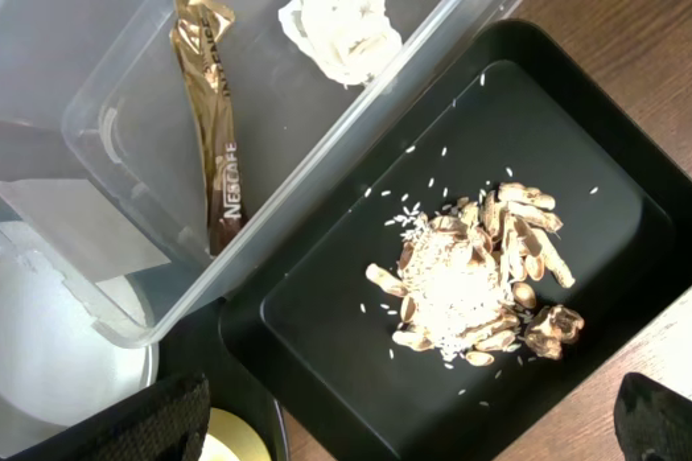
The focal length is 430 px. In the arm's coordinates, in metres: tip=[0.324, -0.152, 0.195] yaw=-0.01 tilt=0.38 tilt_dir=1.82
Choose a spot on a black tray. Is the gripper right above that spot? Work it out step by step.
Black tray: pixel (535, 123)
Where the gripper would land: (440, 272)
Error right in the picture: about 0.061 m
Error up in the picture: about 0.099 m
Picture right, in the arm's axes = (cos(yaw), sin(yaw)) = (cos(-0.01), sin(-0.01)) = (1.000, -0.010)
Picture up, in the arm's axes = (-sin(yaw), cos(yaw)) = (0.010, 1.000)
Move = error right * picture right + error up * picture up = 0.061 * (1.000, -0.010) + 0.099 * (0.010, 1.000) = (0.062, 0.098) m
New position = tip + move = (0.324, -0.152) + (0.062, 0.098) = (0.386, -0.054) m
Length of the move = sqrt(0.062^2 + 0.098^2) = 0.116 m
Lined up (within 0.02 m)? 0.116 >= 0.02, so no
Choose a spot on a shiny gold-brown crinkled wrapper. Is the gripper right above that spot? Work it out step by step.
Shiny gold-brown crinkled wrapper: pixel (206, 90)
Where the gripper would land: (440, 272)
Error right in the picture: about -0.151 m
Error up in the picture: about 0.117 m
Picture right, in the arm's axes = (cos(yaw), sin(yaw)) = (cos(-0.01), sin(-0.01)) = (1.000, -0.010)
Picture up, in the arm's axes = (-sin(yaw), cos(yaw)) = (0.010, 1.000)
Move = error right * picture right + error up * picture up = -0.151 * (1.000, -0.010) + 0.117 * (0.010, 1.000) = (-0.150, 0.119) m
New position = tip + move = (0.324, -0.152) + (-0.150, 0.119) = (0.174, -0.033) m
Length of the move = sqrt((-0.150)^2 + 0.119^2) = 0.191 m
Lined up (within 0.02 m)? 0.191 >= 0.02, so no
